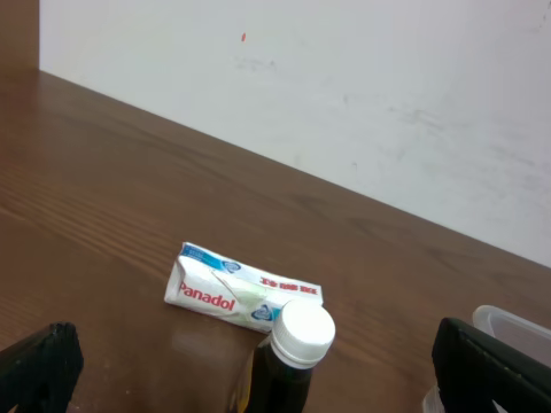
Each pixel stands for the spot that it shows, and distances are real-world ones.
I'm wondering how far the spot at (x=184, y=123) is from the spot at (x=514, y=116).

50.3 centimetres.

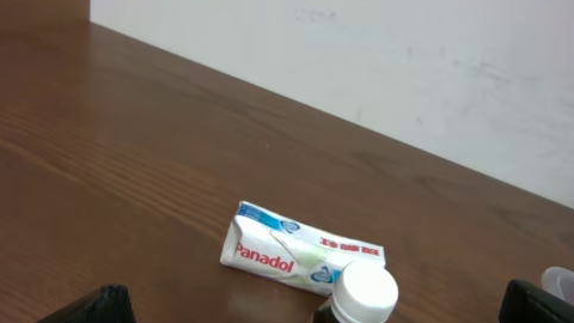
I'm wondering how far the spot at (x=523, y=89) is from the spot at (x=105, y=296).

58.9 centimetres.

